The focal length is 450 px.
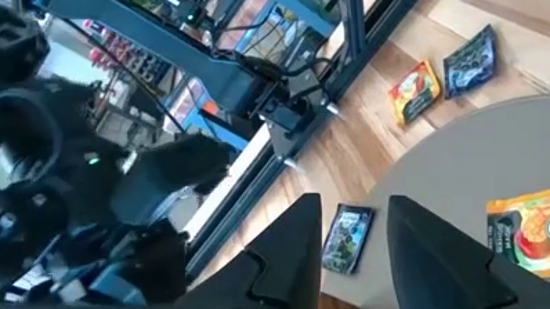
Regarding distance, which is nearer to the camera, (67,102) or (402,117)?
(67,102)

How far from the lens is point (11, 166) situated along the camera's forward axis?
0.270 meters

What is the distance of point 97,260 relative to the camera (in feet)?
0.888

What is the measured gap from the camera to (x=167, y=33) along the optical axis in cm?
57.2

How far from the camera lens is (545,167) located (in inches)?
12.77

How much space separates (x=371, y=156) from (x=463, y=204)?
0.163 m

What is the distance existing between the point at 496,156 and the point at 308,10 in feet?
4.899

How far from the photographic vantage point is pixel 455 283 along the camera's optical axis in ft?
0.216

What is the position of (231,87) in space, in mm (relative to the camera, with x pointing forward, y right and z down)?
(612, -57, -91)

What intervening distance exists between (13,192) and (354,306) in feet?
1.021

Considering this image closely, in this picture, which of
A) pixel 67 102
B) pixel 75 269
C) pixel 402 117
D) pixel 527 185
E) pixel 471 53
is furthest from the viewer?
pixel 402 117

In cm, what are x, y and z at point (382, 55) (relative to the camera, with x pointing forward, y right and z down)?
(61.8, 15.2, -14.0)

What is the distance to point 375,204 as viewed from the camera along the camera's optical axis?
480 millimetres

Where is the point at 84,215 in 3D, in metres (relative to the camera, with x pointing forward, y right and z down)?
(0.262, -0.105, 0.034)

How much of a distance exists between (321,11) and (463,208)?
1682mm

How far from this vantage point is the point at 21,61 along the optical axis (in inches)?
12.22

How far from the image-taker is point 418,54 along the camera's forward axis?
1.787 feet

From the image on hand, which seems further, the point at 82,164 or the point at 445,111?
the point at 445,111

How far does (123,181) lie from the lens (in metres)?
0.238

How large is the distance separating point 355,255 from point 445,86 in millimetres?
206

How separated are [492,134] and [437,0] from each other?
0.261 meters

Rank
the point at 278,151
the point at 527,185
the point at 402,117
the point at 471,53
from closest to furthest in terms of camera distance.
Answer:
the point at 527,185 → the point at 471,53 → the point at 402,117 → the point at 278,151
